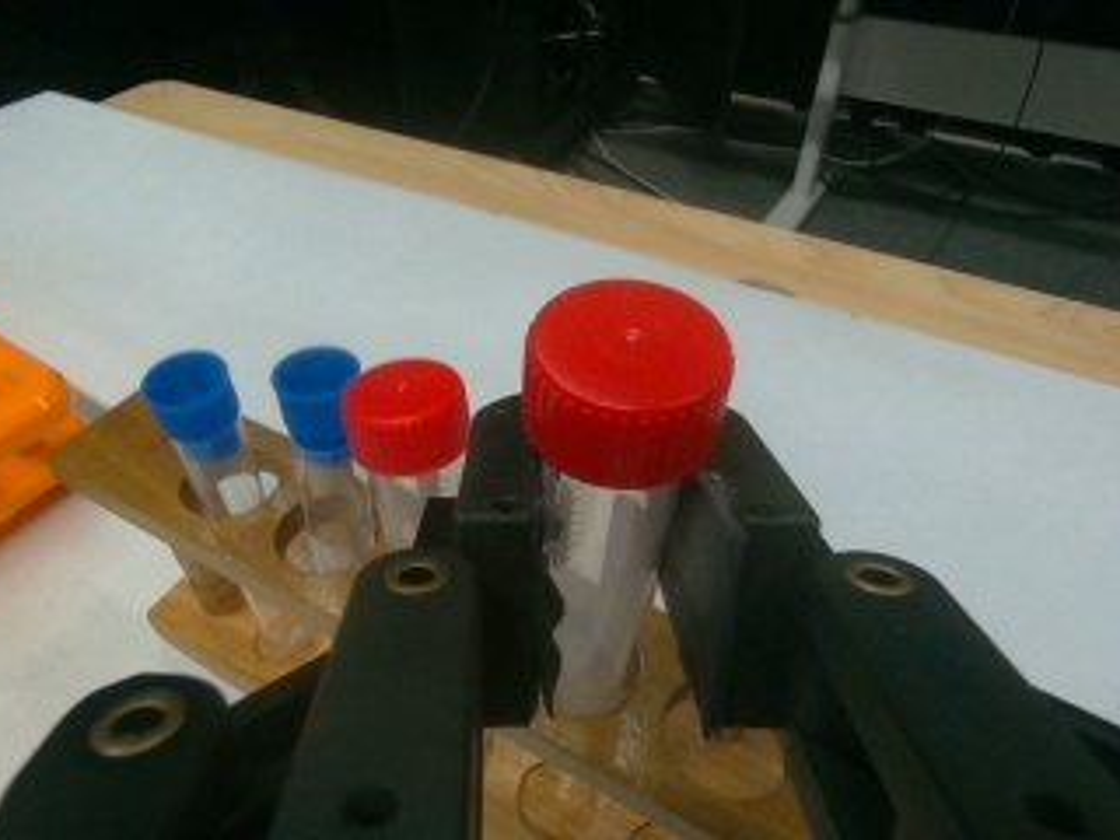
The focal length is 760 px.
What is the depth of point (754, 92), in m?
2.039
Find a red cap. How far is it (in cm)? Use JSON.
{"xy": [628, 355], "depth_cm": 7.6}
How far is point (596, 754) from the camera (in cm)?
13.0
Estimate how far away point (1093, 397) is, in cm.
31.8
